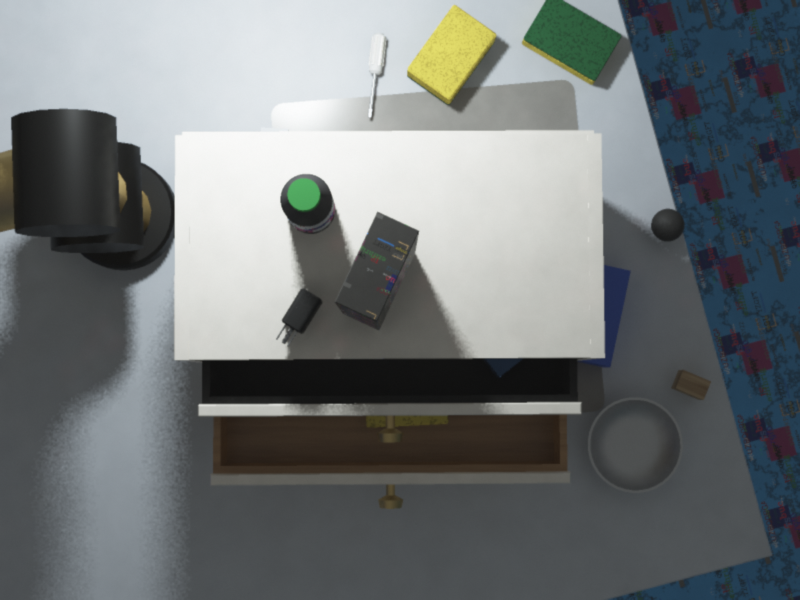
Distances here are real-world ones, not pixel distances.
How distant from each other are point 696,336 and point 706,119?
80.0cm

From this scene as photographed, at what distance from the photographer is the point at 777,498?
2243 mm

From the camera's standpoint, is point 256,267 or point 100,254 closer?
point 256,267

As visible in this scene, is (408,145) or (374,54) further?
(374,54)

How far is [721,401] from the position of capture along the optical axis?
5.202 feet

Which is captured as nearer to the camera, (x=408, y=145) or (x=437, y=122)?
(x=408, y=145)

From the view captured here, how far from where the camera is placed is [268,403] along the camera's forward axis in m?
1.338

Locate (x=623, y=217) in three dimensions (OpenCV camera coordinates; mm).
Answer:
(273, -101, 1599)

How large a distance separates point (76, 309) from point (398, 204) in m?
0.485

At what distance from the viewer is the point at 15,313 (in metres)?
1.587

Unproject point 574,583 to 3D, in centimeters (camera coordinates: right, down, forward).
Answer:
(21.0, 34.1, 157.1)

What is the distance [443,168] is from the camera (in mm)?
1325

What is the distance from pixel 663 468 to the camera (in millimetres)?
1567

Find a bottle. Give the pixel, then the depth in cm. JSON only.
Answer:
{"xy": [308, 203], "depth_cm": 121.3}

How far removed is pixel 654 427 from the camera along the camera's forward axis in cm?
157.8

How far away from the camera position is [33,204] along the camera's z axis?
1.231m

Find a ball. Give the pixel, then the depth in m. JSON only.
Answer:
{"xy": [667, 225], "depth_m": 1.559}

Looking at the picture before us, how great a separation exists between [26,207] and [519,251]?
0.483 metres

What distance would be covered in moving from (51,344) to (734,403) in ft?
3.965
